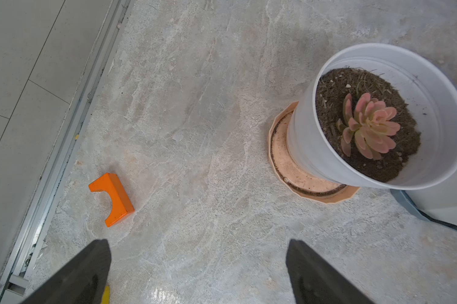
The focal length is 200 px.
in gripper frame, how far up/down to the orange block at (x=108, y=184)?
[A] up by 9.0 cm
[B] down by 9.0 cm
B
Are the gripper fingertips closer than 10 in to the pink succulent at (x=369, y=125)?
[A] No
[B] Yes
B
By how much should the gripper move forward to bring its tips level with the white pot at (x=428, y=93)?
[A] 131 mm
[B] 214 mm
A
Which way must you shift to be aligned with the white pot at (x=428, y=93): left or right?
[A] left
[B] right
B
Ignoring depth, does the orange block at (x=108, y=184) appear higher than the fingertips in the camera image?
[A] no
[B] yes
B
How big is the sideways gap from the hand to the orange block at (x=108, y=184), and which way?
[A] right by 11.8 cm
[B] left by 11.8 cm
B
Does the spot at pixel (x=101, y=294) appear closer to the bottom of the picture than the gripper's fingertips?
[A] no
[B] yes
B
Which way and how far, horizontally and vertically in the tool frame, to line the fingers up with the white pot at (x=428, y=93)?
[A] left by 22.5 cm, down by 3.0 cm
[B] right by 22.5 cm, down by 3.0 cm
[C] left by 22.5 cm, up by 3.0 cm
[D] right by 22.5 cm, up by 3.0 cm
D
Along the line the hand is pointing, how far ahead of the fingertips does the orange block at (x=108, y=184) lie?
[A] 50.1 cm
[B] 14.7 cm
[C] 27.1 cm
B
